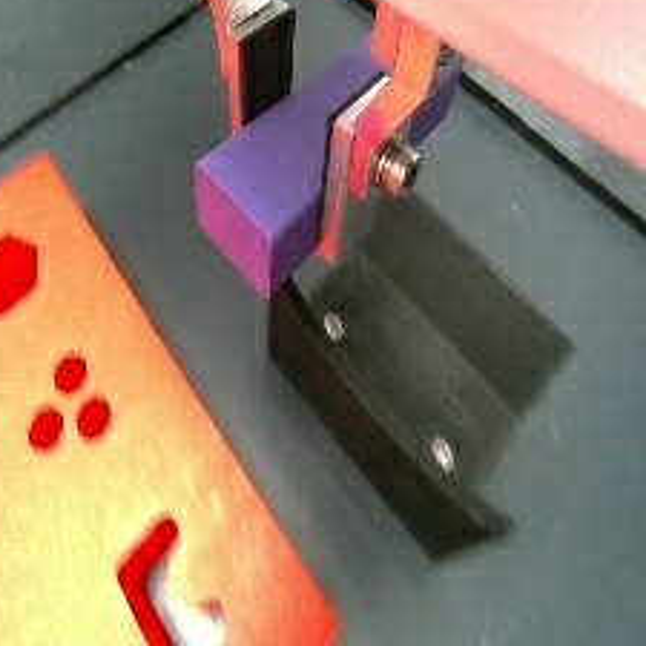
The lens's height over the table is 0.24 m.
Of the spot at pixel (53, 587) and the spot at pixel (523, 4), the spot at pixel (523, 4) is higher.
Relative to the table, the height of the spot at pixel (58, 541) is 0.05 m.
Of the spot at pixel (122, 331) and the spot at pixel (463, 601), the spot at pixel (463, 601) is lower.
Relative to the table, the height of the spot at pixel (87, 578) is 0.05 m.
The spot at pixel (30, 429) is 0.05 m above the table.
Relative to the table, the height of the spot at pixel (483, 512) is 0.07 m.
